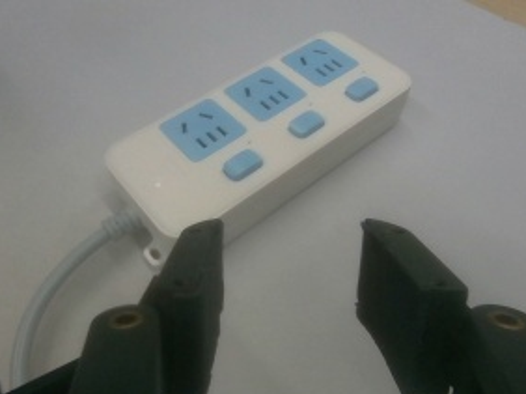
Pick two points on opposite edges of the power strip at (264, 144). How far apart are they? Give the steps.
Actual span: about 7.3 cm
Opposite edges: (230, 82), (292, 195)
Span in pixels = sqrt((292 - 230)^2 + (195 - 82)^2) = 129 px
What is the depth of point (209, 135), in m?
0.207
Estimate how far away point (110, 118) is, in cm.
25.6
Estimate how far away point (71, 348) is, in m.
0.179
